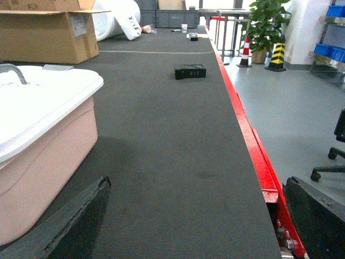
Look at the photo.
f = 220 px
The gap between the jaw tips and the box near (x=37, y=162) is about 11.0 inches.
